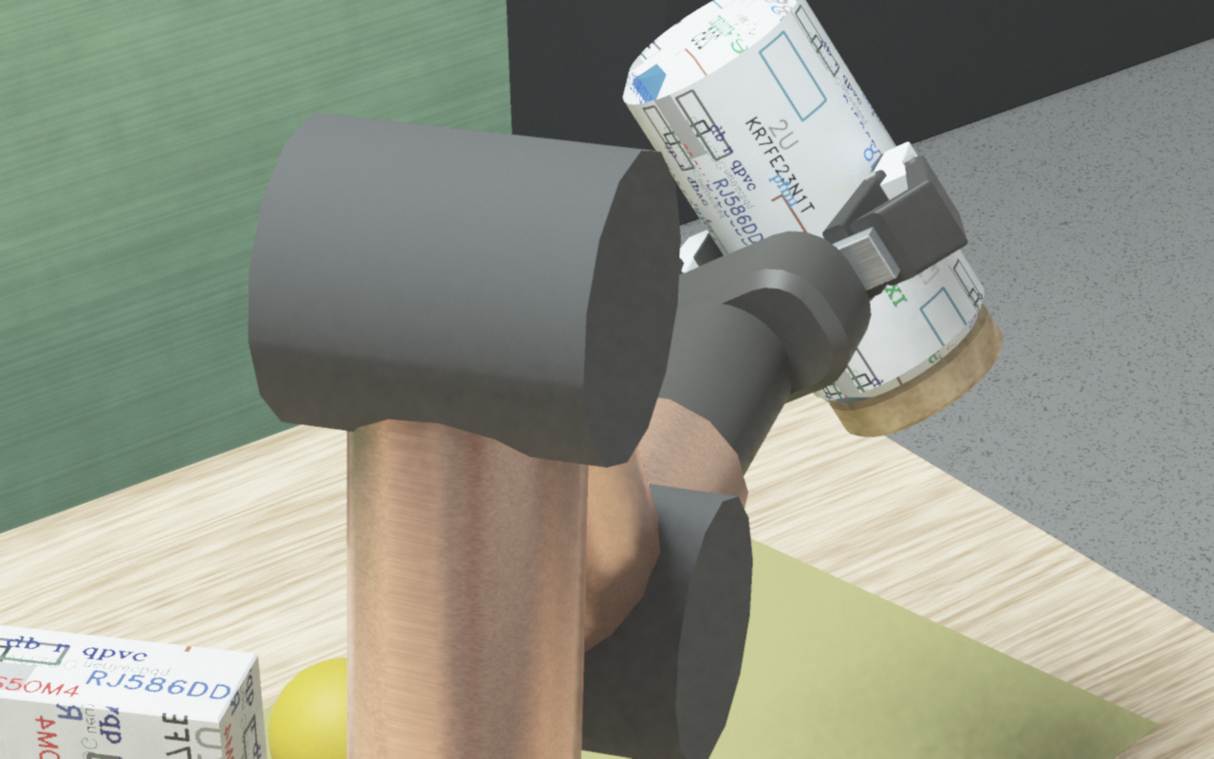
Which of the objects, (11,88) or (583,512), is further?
(11,88)

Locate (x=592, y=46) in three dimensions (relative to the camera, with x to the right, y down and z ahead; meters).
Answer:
(-0.014, -0.314, 3.267)

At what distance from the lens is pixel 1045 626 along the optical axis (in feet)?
4.570

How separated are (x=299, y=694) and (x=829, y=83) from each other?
12.30 inches

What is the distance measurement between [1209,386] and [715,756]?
172.2 centimetres

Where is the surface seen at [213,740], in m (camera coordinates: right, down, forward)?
(-0.116, 0.107, 1.026)

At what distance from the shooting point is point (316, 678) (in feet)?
4.176

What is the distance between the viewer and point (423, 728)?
84.7 cm

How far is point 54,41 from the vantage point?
155.7cm

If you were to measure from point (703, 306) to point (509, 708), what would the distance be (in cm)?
25.9

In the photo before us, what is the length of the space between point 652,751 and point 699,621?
39 millimetres

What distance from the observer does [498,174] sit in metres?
0.807

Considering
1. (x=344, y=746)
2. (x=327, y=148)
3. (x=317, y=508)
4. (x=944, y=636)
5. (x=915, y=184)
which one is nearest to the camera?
(x=327, y=148)

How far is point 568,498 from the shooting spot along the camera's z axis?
84.0 centimetres

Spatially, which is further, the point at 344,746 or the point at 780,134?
the point at 344,746

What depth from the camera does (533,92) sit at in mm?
3380

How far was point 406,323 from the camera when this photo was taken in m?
0.803
